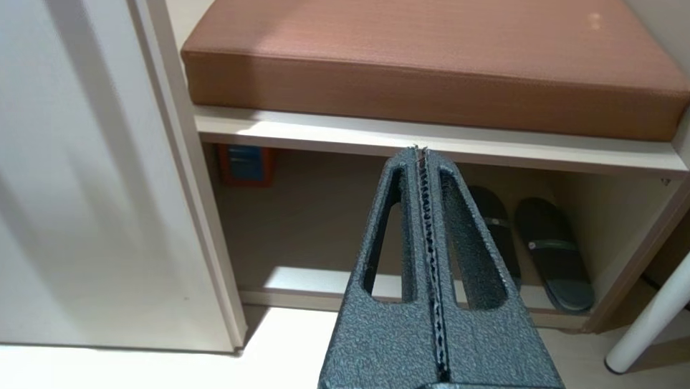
the point at (625,339) camera depth - 76.1 centimetres.
the point at (155,263) z distance from camera - 66.7 centimetres.
estimated depth of the point at (597,204) - 81.4 centimetres.
farther item, the point at (150,145) vs the point at (533,19) - The point at (533,19).
measured depth of the point at (332,197) - 100.8 centimetres.
